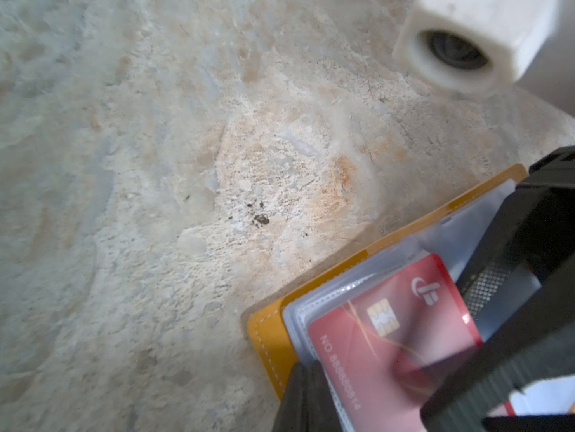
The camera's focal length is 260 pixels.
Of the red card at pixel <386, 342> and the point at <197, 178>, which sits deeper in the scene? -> The point at <197, 178> is the more distant one.
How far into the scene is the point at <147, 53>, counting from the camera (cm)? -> I'd say 11.5 centimeters.
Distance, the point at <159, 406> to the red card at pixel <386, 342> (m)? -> It's about 0.080 meters.
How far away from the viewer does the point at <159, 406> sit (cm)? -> It's roughly 8.9 centimeters from the lens.
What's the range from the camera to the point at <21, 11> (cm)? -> Maybe 10.9 centimeters.
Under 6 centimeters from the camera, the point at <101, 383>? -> no
